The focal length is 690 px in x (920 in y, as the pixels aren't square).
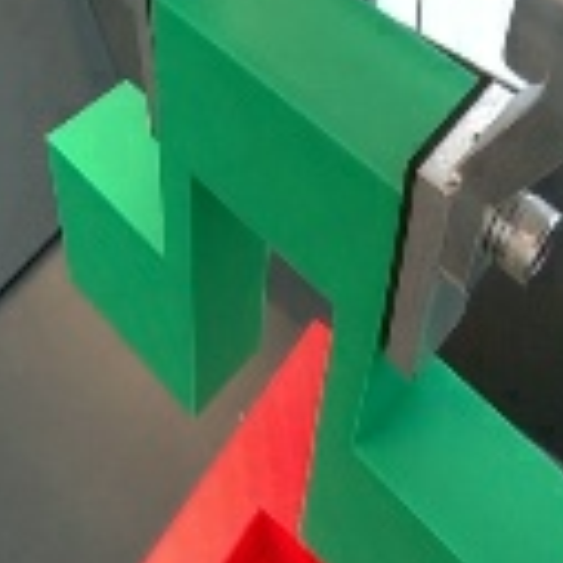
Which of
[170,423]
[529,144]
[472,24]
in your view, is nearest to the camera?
[529,144]

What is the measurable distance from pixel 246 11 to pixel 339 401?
0.06 metres

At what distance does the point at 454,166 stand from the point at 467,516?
0.205ft

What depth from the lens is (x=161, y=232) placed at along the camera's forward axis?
0.589 feet

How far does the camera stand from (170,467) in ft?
1.42

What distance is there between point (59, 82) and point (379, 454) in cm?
46.1

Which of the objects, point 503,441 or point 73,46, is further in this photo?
point 73,46

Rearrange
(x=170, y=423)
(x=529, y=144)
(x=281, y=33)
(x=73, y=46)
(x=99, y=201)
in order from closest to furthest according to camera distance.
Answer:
(x=529, y=144) < (x=281, y=33) < (x=99, y=201) < (x=170, y=423) < (x=73, y=46)

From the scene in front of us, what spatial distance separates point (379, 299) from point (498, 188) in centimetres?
2.7

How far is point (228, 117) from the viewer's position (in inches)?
5.31

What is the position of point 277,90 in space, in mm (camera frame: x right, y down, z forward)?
(-1, -25, 123)

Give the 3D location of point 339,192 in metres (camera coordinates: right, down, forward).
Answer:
(0.010, -0.011, 0.121)

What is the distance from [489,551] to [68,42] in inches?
19.52

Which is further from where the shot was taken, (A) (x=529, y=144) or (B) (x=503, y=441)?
(B) (x=503, y=441)

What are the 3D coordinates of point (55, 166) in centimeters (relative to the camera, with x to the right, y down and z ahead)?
(-6.5, -2.5, 20.0)

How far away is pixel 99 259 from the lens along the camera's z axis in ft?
0.66

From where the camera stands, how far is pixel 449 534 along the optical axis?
0.14m

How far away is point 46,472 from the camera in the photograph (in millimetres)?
429

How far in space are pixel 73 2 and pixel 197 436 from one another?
288 millimetres

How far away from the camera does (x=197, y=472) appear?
43.2 cm

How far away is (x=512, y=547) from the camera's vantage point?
5.53 inches

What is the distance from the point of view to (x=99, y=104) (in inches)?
8.08
